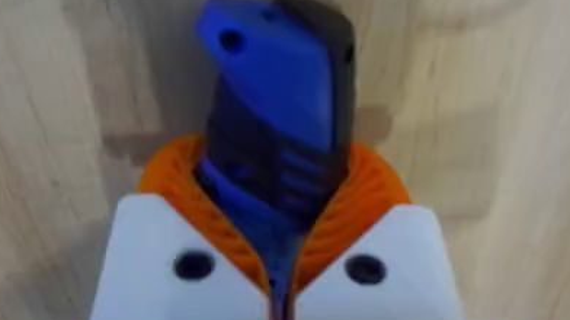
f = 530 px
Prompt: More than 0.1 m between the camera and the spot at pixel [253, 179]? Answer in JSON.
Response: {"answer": true}

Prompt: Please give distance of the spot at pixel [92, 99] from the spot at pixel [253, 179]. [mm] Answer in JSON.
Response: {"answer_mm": 62}

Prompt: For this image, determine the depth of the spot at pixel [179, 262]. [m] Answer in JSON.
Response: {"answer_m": 0.121}

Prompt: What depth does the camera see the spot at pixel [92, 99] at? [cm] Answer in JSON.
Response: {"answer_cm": 17.2}

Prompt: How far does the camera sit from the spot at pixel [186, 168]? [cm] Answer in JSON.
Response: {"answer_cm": 16.2}

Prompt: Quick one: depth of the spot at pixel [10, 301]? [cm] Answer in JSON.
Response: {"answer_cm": 22.4}

